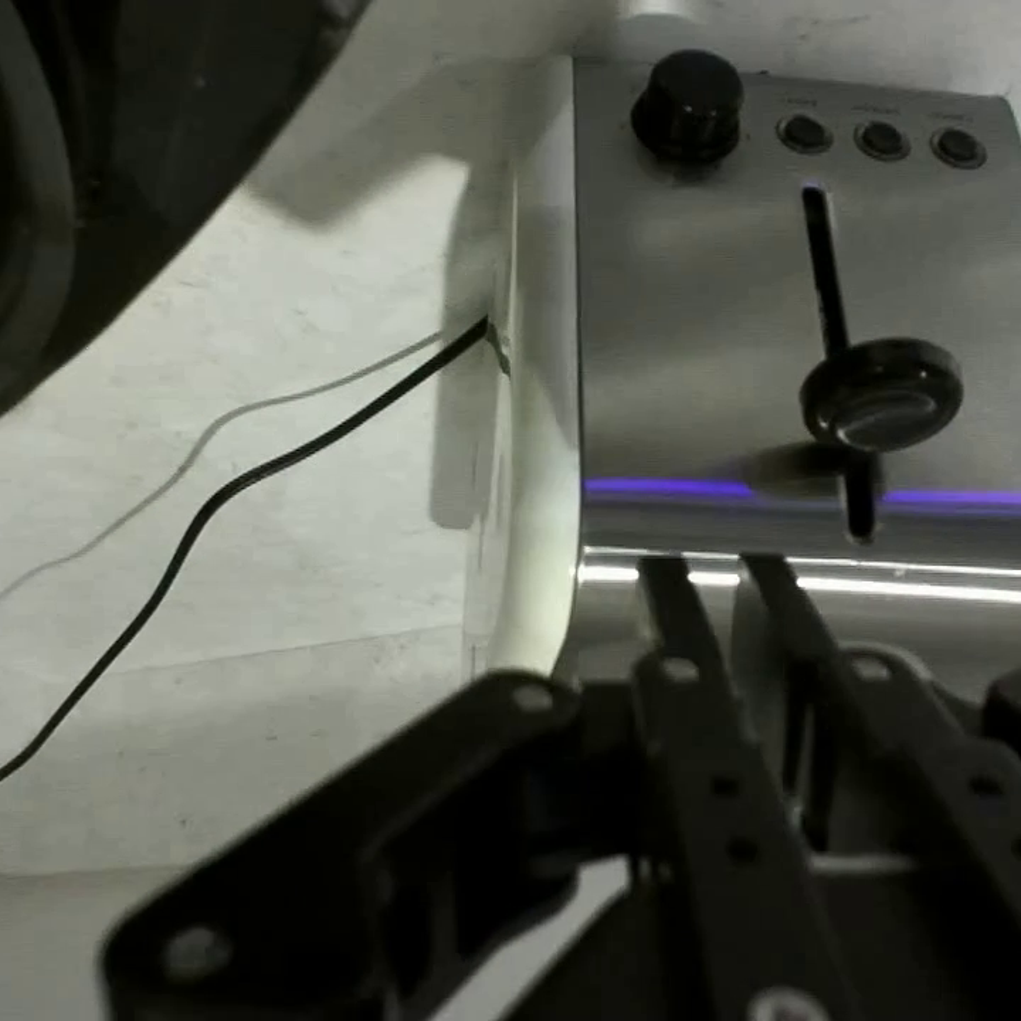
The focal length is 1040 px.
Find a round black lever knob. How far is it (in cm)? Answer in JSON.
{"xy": [885, 392], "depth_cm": 21.6}
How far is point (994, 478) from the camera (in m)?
0.24
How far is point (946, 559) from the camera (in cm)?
23.9
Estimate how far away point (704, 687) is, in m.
0.12
